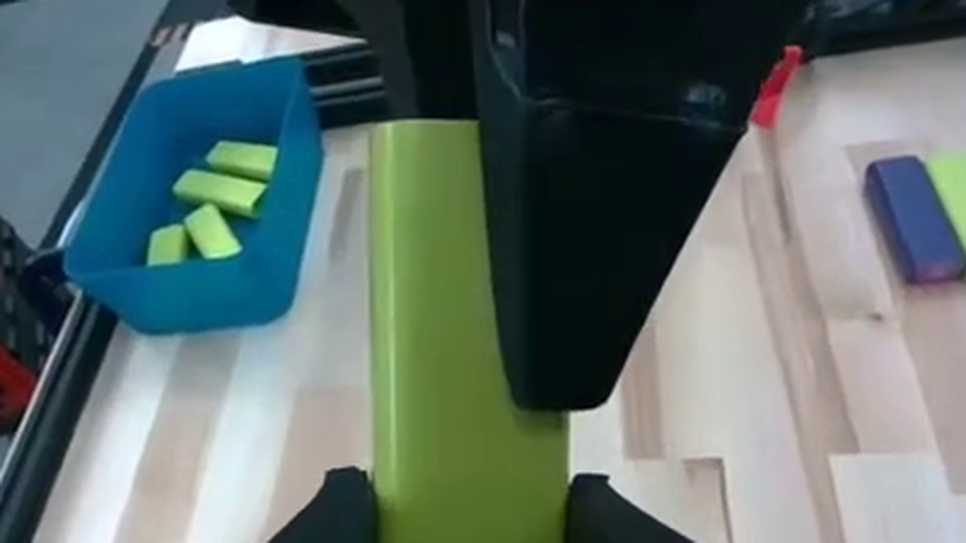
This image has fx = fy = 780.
Question: How wide is the blue tray from the gripper's point of view? In centimeters, please. Spell it out.
Answer: Fourteen centimetres

Question: Estimate how far from the lens the yellow-green block is. In centimeters, please. Spell it out.
Answer: Ten centimetres

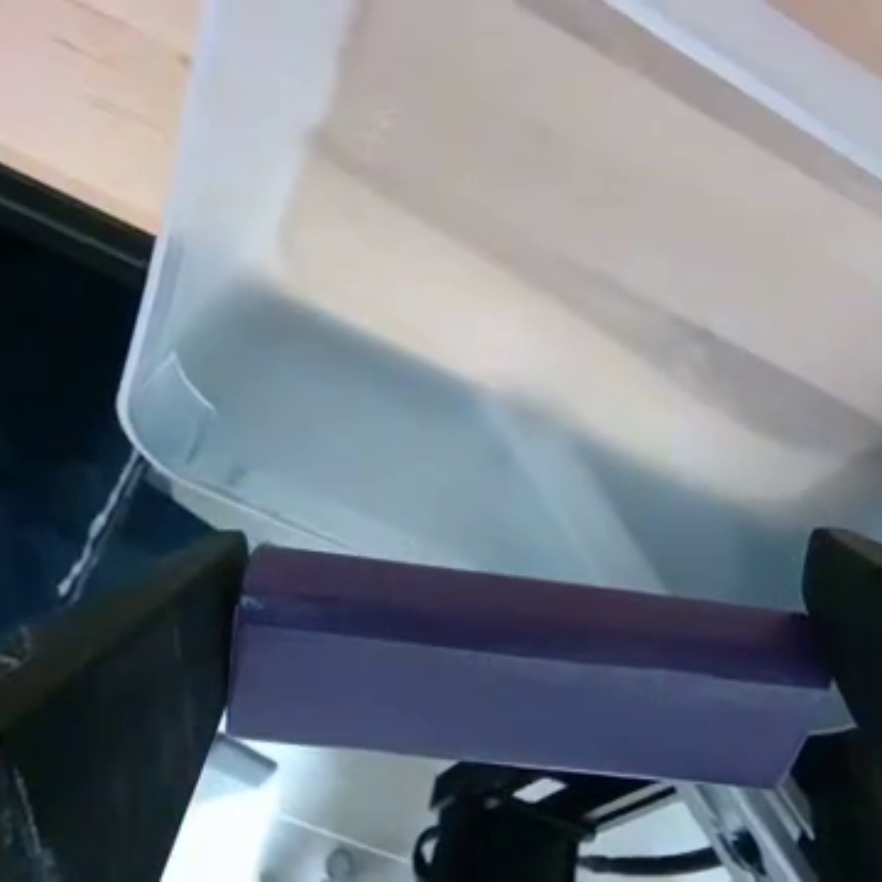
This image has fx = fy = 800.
Question: Estimate how far from the lens the purple block is. In centimeters, please. Spell it out.
Answer: Ten centimetres

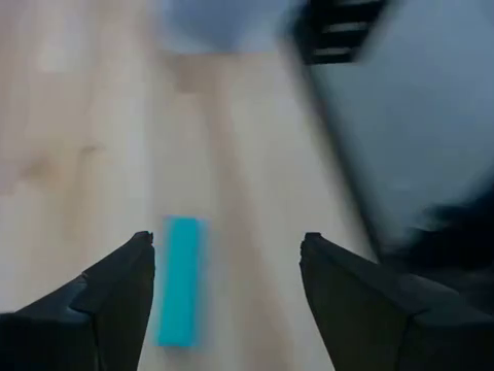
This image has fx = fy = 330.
Question: Estimate how far from the lens the block is. In centimeters, please. Spell it out.
Answer: Twenty-one centimetres

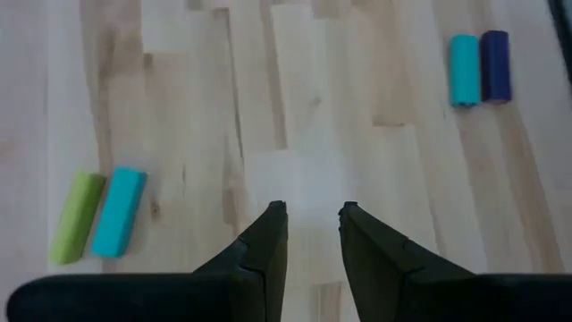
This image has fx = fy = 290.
Question: Estimate how far from the lens the cyan block at (117,212) is. In centimeters, please. Spell it out.
Answer: Twenty-four centimetres

